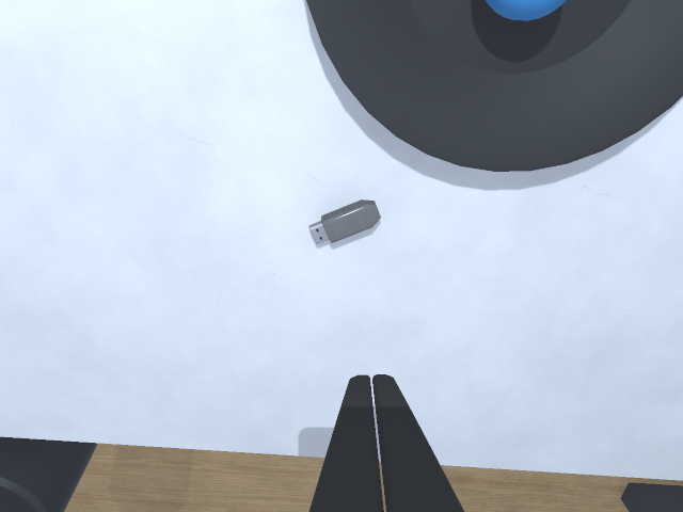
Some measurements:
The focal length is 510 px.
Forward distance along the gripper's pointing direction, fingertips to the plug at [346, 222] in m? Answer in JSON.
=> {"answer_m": 0.111}
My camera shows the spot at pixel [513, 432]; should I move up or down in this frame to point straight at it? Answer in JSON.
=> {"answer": "down"}
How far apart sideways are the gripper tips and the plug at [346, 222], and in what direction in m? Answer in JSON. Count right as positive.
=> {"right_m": -0.005}
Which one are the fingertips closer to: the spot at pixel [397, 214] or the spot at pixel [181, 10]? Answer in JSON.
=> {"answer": "spot at pixel [397, 214]"}
